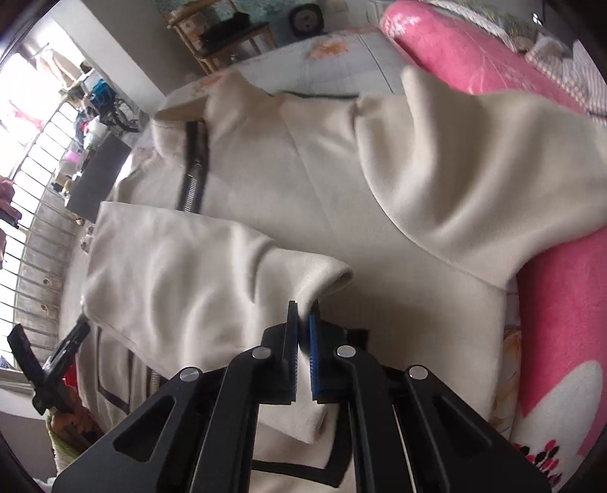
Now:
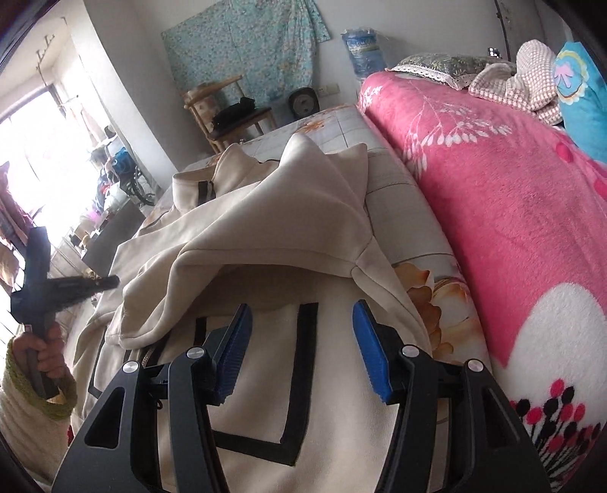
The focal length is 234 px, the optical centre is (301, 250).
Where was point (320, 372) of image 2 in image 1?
hidden
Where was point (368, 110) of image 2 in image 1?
[399, 39]
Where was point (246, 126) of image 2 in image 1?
[239, 42]
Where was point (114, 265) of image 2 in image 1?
[95, 232]
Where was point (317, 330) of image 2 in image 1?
hidden
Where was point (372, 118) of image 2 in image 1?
[406, 49]
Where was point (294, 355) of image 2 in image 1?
hidden
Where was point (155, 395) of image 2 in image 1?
on the gripper
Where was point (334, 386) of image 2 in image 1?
hidden
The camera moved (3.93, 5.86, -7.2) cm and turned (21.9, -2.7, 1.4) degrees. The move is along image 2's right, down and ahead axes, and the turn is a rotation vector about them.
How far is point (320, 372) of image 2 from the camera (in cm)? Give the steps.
Match in image 1: hidden, so can't triangulate
Depth ≈ 14.2 cm
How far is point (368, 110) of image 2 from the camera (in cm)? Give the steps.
Match in image 1: (399, 39)
Lens distortion: too large to triangulate
Depth ≈ 51.0 cm
